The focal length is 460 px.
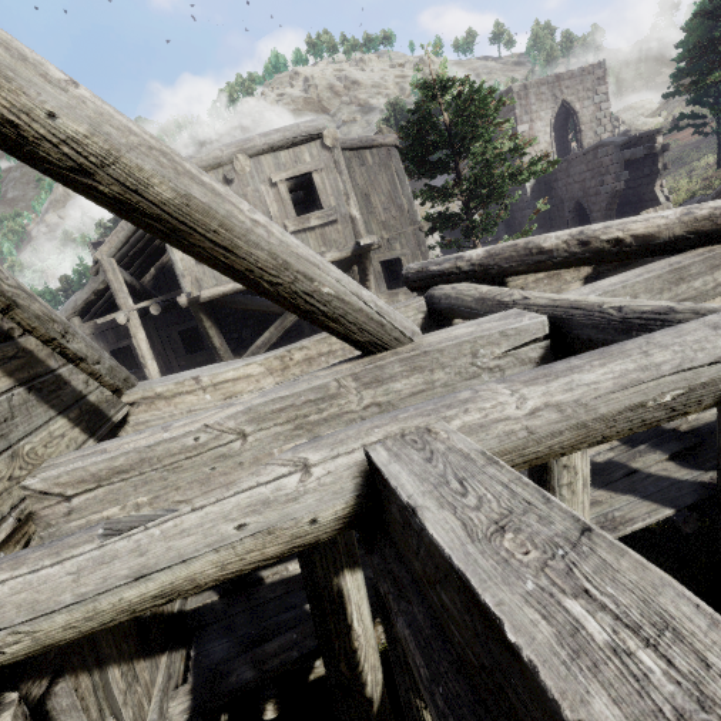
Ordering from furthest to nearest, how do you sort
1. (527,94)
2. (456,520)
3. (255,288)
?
1. (527,94)
2. (255,288)
3. (456,520)

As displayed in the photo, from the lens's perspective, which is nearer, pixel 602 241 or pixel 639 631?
pixel 639 631

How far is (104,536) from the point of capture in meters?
1.83

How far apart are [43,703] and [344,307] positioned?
3.61 metres

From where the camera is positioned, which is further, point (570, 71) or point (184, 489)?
point (570, 71)

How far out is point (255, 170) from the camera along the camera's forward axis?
1147 cm

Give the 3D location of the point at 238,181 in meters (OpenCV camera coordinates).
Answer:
(-2.98, -4.31, 11.43)

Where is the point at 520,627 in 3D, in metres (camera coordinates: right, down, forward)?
(0.36, 0.60, 0.99)

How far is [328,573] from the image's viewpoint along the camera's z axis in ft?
12.2

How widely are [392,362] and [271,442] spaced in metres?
1.11

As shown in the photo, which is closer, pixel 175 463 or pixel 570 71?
pixel 175 463

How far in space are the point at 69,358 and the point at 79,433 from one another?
84 centimetres

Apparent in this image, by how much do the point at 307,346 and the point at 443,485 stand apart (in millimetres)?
4502

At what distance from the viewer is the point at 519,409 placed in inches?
81.8

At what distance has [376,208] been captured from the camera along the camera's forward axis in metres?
14.3

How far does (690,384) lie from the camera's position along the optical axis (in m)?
2.16

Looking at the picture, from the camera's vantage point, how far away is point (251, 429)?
335 centimetres

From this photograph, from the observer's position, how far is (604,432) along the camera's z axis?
2.14 m

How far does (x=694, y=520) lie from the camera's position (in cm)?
535

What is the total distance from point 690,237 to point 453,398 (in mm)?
3936

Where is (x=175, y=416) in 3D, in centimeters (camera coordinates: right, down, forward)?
(-234, 73, 569)

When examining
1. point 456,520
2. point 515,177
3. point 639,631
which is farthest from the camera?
point 515,177

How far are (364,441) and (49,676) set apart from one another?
2832 mm
